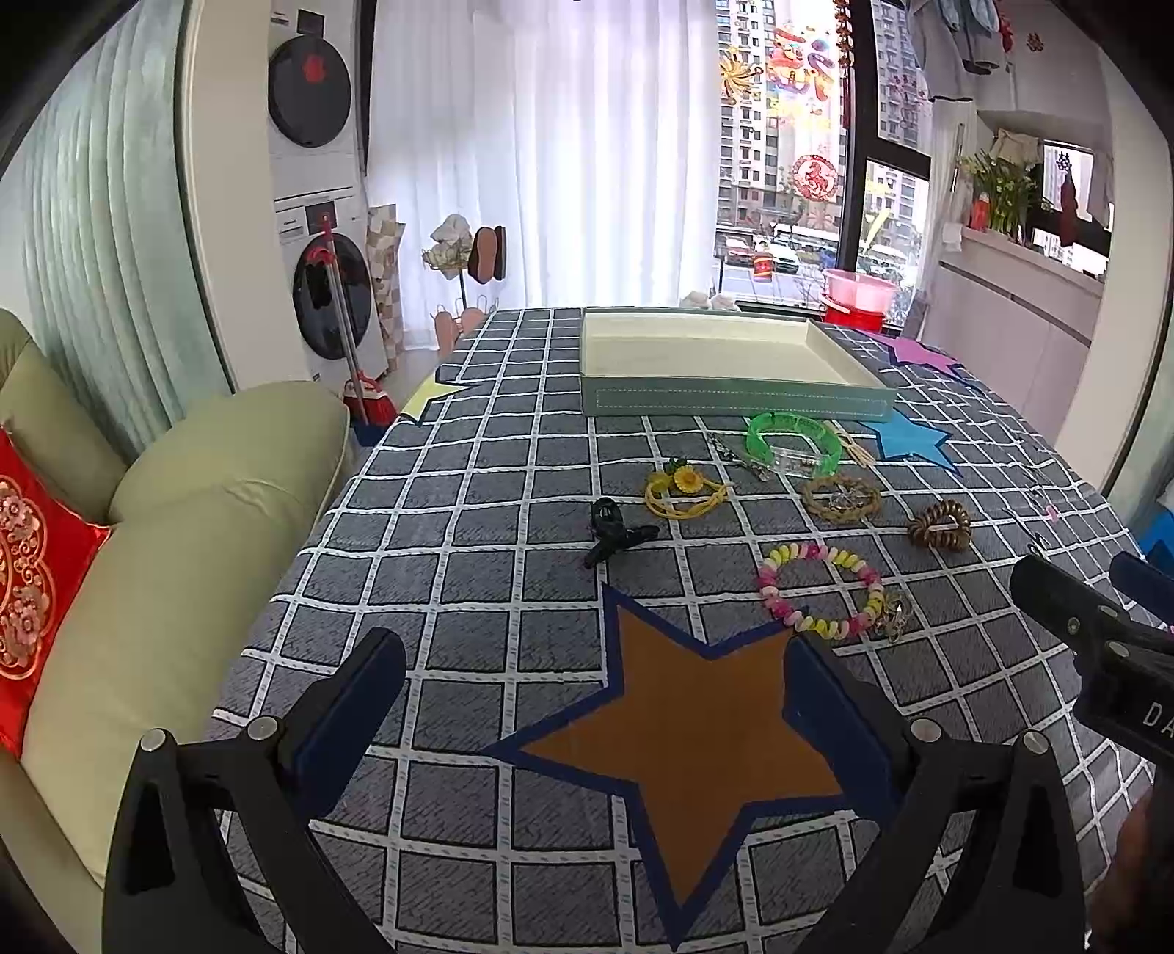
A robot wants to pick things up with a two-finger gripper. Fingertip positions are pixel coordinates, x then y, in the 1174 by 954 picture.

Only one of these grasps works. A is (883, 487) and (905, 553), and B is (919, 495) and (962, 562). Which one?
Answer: B

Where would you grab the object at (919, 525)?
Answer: [[926, 504], [950, 548]]

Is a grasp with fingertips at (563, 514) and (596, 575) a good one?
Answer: No

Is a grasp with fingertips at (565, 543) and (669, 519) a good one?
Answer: Yes

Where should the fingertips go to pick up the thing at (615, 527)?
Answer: [[589, 506], [633, 561]]

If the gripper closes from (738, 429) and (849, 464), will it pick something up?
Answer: Yes

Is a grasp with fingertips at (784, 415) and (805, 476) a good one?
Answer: No

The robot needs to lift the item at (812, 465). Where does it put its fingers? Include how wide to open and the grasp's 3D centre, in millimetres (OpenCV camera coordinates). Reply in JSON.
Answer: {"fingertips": [[738, 429], [849, 462]], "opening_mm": 90, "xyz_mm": [152, -43, 314]}

